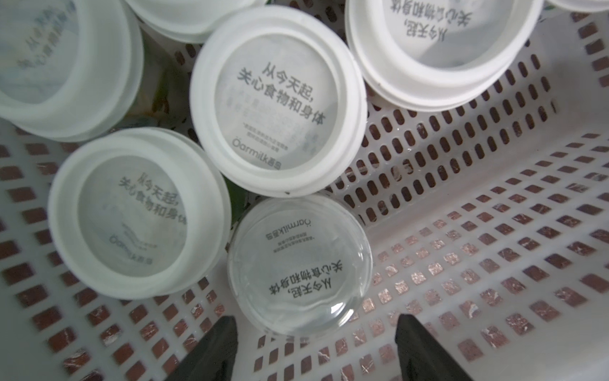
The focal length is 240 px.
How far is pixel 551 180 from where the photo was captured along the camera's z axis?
0.132 m

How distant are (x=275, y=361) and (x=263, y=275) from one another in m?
0.054

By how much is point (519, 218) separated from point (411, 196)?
0.201 ft

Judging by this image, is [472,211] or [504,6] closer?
[504,6]

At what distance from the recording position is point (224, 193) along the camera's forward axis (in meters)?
0.107

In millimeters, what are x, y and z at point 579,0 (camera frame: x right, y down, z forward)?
(110, -72, 91)

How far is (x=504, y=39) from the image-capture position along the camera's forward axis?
84 mm

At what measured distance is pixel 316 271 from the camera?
0.397ft

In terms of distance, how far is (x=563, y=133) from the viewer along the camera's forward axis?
6.09 inches

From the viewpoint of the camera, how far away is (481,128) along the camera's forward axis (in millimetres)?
162

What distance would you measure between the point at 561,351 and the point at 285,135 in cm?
12.0

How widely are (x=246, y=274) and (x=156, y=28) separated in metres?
0.108

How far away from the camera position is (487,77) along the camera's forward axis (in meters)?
0.087

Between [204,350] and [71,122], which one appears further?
[71,122]

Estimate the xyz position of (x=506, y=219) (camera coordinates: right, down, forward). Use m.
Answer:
(0.112, 0.015, 0.128)

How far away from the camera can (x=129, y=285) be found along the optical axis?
0.107m

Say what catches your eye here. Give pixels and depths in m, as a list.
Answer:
- tilted cup (300, 264): 0.122 m

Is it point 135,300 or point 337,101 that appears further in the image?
point 135,300
